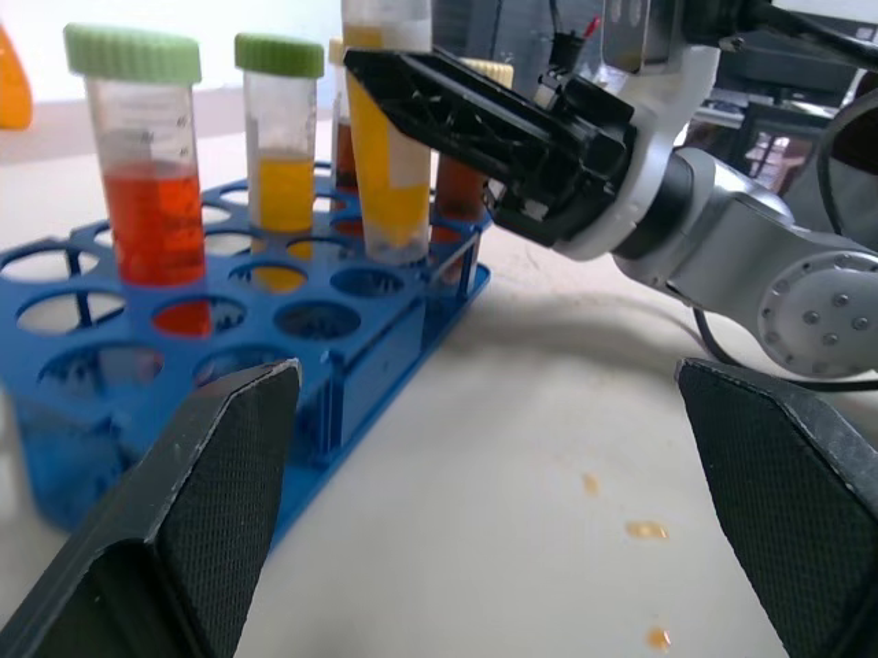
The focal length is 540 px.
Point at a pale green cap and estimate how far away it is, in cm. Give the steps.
Position in the image: (102, 51)
Opposite edges: (129, 81), (135, 29)
Size in pixels = sqrt((135 - 129)**2 + (81 - 29)**2) = 52 px
Physical size ~ 1.5 cm
Distance = focal length * physical size / size in pixels = 540 * 1.5 / 52 = 15.6 cm
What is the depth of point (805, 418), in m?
0.07
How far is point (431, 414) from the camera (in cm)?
21.6
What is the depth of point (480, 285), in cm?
31.8
